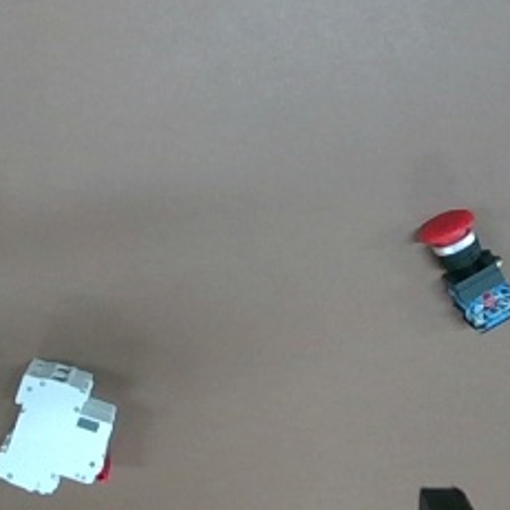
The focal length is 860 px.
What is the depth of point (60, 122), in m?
0.569
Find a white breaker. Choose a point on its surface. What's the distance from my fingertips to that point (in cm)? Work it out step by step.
Where the fingertips would meet: at (167, 506), depth ≈ 16.4 cm
White breaker: at (54, 431), depth ≈ 55.8 cm
Forward = object depth - fingertip depth = 55.8 - 16.4 = 39.4 cm
Right of the fingertips ≈ -10.0 cm
Down from the fingertips ≈ 9.5 cm
Distance = √(forward² + right² + down²) = √(39.4² + (-10.0)² + 9.5²) = 41.7 cm
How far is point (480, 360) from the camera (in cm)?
60.2
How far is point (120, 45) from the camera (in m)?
0.564
